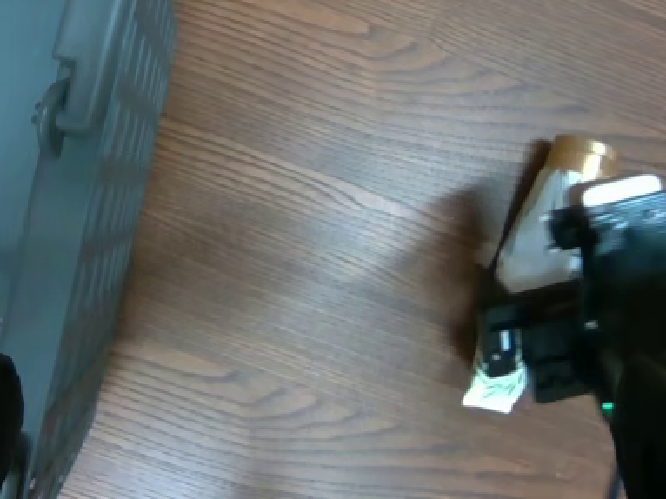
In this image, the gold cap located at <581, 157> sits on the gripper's right.
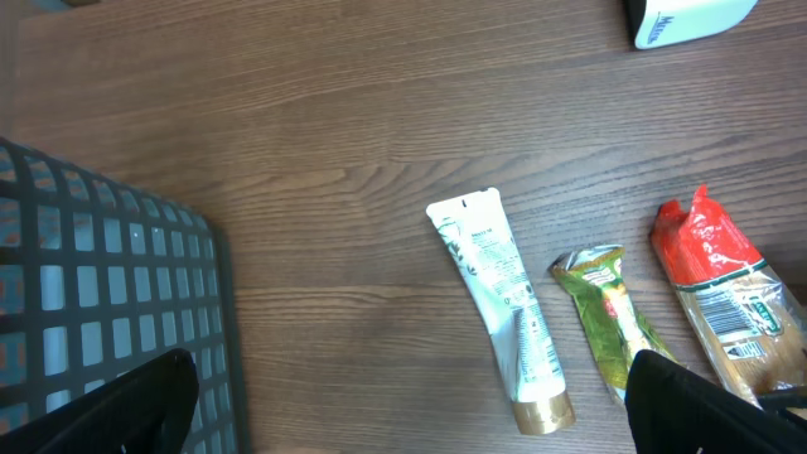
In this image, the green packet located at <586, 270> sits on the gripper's right.
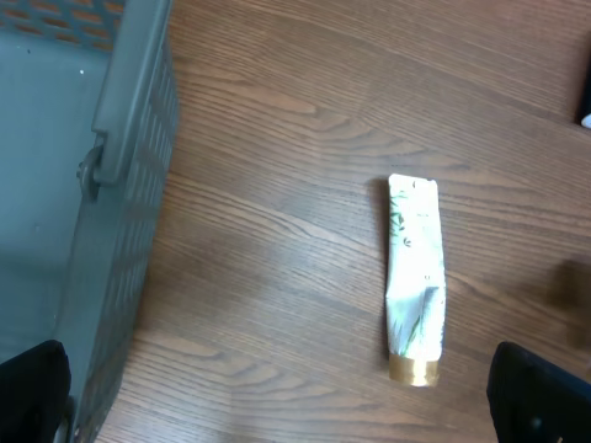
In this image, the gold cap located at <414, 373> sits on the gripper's right.
